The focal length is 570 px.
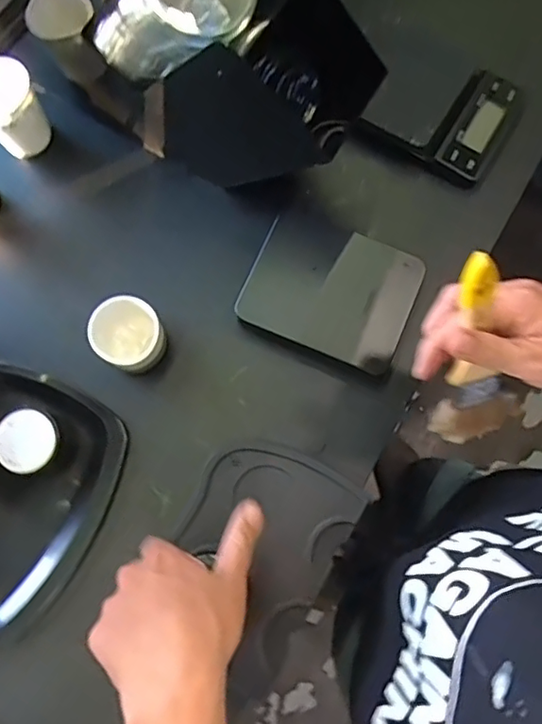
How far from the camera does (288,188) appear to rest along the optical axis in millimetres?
587

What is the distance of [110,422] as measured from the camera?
0.559 metres

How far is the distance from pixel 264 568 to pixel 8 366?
321mm

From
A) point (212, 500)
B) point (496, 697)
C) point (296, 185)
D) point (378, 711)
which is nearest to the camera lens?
point (496, 697)

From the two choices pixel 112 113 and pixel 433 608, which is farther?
pixel 112 113

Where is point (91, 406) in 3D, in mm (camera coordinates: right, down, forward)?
(-177, 44, 563)

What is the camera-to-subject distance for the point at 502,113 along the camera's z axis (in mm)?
619

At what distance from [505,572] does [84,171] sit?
0.571 metres

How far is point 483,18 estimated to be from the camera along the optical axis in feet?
3.605

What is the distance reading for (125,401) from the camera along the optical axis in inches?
22.29

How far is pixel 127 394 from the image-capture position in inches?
22.45

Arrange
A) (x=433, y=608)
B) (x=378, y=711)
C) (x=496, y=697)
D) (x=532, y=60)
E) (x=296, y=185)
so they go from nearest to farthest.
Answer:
(x=496, y=697) < (x=433, y=608) < (x=378, y=711) < (x=296, y=185) < (x=532, y=60)

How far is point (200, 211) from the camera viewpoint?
24.48 inches

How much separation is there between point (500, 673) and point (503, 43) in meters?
1.218

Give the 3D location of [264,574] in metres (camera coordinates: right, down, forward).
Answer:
(-0.005, 0.190, 0.513)

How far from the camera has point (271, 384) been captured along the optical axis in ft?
1.872

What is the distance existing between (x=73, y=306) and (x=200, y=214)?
0.171 m

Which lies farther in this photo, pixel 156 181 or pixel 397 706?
pixel 156 181

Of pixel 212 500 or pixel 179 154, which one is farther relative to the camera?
pixel 179 154

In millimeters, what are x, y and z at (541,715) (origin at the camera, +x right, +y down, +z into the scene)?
(109, 143, 231)

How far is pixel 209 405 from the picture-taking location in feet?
1.868

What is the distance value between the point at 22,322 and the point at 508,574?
518 mm
